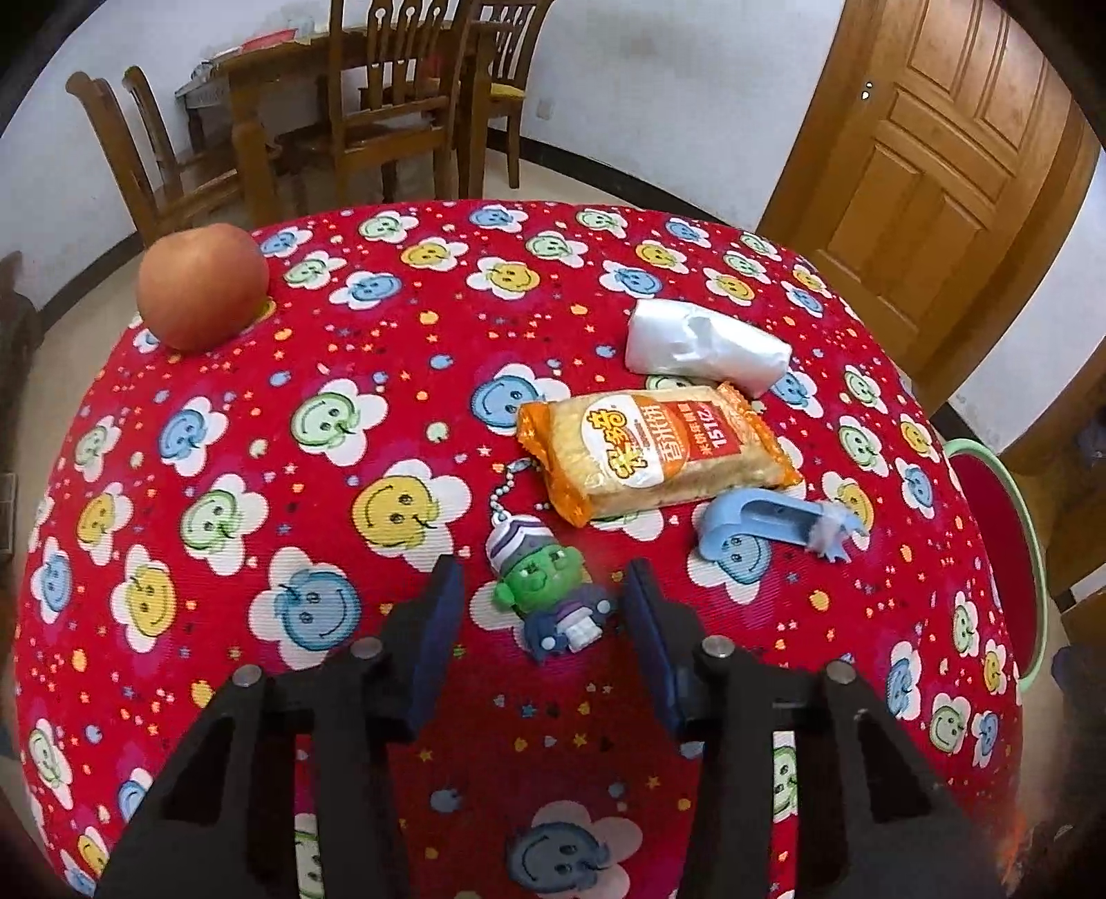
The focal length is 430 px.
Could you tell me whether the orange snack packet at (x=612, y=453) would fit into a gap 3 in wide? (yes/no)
yes
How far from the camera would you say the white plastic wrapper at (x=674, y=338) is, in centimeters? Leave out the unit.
16.6
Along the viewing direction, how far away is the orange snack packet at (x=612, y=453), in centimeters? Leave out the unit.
13.0
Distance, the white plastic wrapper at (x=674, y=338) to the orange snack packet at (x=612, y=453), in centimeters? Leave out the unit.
6.8
